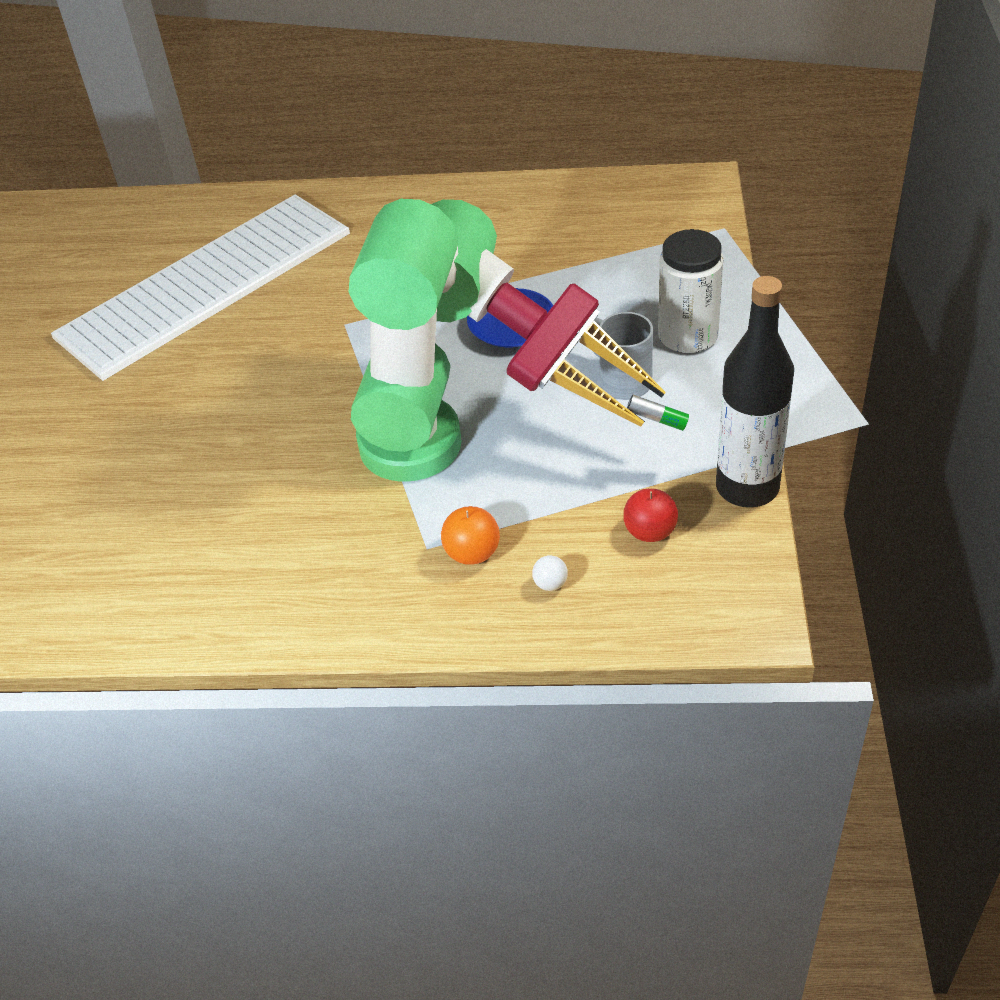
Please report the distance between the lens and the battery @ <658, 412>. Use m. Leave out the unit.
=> 1.55
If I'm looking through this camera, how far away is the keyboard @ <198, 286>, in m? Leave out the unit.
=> 1.91
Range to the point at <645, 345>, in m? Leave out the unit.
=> 1.66
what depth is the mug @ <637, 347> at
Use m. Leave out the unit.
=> 1.65
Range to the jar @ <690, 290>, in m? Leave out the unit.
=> 1.68
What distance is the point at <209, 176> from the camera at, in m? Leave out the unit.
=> 3.62
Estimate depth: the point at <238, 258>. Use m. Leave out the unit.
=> 1.95
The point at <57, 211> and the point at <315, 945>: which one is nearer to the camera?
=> point at <315, 945>
